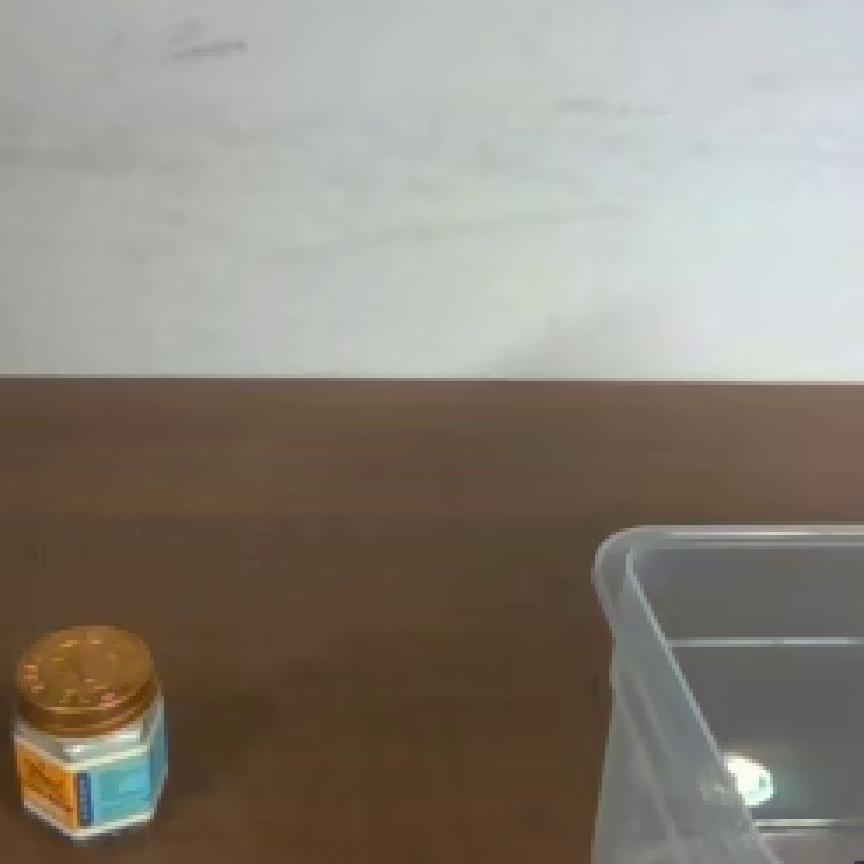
Q1. In the real world, how wide is the small gold-lidded jar? (in mm) Digits only.
A1. 43

Q2. What's the physical length of the small gold-lidded jar? (in mm) Digits only.
A2. 61

